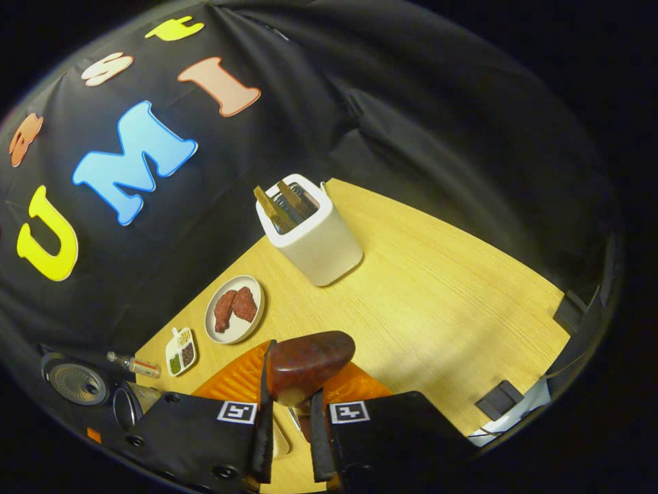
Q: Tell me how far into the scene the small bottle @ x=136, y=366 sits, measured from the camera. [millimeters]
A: 377mm
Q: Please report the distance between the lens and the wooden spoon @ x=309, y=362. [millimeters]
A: 72mm
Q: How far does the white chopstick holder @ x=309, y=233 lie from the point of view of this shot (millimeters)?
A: 324mm
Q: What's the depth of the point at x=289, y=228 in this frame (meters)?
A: 0.330m
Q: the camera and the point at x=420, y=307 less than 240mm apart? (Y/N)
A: N
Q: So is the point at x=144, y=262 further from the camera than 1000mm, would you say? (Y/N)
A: N
